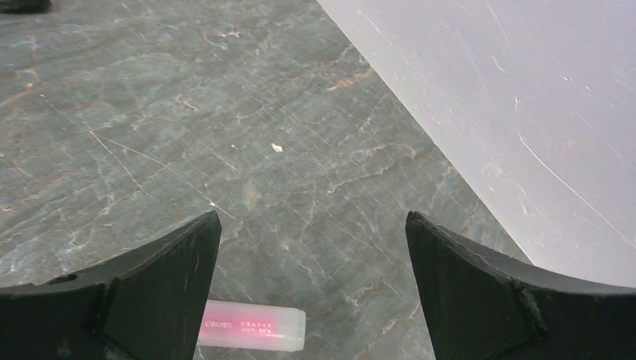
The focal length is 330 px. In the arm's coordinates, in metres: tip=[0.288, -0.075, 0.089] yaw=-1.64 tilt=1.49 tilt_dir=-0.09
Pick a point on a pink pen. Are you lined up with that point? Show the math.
Pink pen: at (239, 325)
Spot straight below the gripper: (287, 272)
Gap right in the picture ≈ -0.028 m
Gap up in the picture ≈ -0.036 m
Picture right, in the arm's axes = (cos(yaw), sin(yaw)) = (cos(-1.64), sin(-1.64)) = (-0.069, -0.998)
Picture up, in the arm's axes = (-sin(yaw), cos(yaw)) = (0.998, -0.069)
Move = gap right × picture right + gap up × picture up = -0.028 × (-0.069, -0.998) + (-0.036) × (0.998, -0.069) = (-0.034, 0.030) m
Goal = tip + move = (0.288, -0.075) + (-0.034, 0.030) = (0.254, -0.045) m
Distance to move = √((-0.034)² + 0.030²) = 0.045 m
Lined up (within 0.02 m)? 0.045 ≥ 0.02, so no
